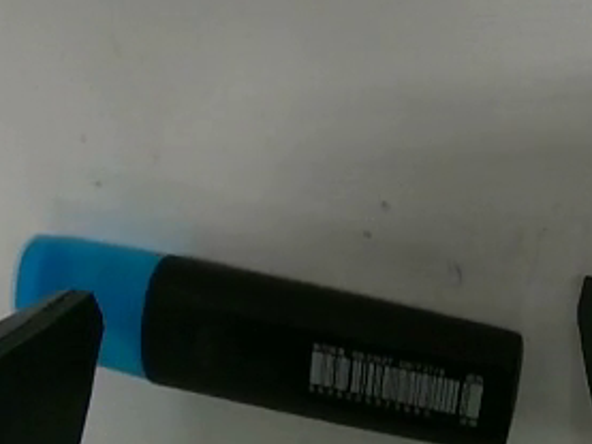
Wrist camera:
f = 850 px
Query: From the camera's view, the space between the blue cap at (56,263) and the blue-capped marker at (208,327) lies on which side of the blue-capped marker at (208,327), left or right?
(A) left (B) right
Result: A
Query: Suppose two copies of the blue cap at (56,263) slid sideways at the same speed in opposite directions. Which way, right or left, is the one that exits the photo last going?
(A) right (B) left
Result: A
